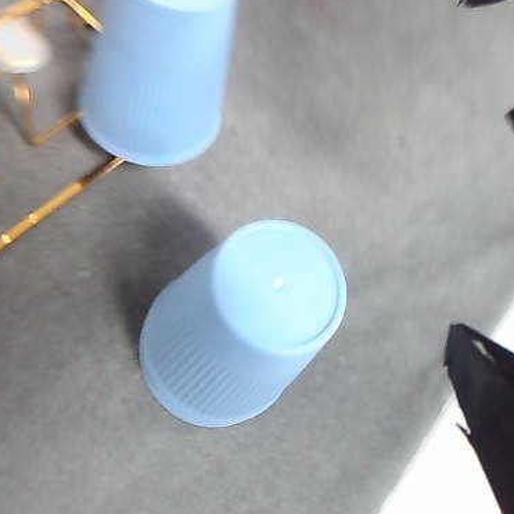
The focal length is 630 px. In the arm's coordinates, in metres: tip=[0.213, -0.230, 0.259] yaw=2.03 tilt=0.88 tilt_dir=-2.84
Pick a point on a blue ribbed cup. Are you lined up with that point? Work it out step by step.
Blue ribbed cup: at (151, 97)
Where the gripper would land if lowered vertically: (131, 475)
Offset right in the image ≈ -0.007 m, ignoring height (the point only appears right of the landing spot because of the viewpoint)
Offset up in the image ≈ 0.165 m
Image right, in the arm's axes = (cos(yaw), sin(yaw)) = (cos(2.03), sin(2.03)) = (-0.443, 0.896)
Image up, in the arm's axes = (-sin(yaw), cos(yaw)) = (-0.896, -0.443)
Move = offset right * image right + offset up * image up = -0.007 * (-0.443, 0.896) + 0.165 * (-0.896, -0.443) = (-0.145, -0.079) m
New position = tip + move = (0.213, -0.230) + (-0.145, -0.079) = (0.068, -0.309) m
Length of the move = sqrt((-0.145)^2 + (-0.079)^2) = 0.165 m
Lined up (within 0.02 m)? 0.165 >= 0.02, so no
